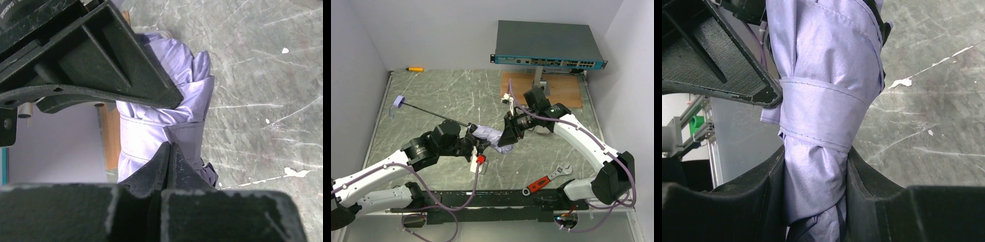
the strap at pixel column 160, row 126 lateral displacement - Left 0.4 inches.
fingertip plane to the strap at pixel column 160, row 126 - 0.6 inches.
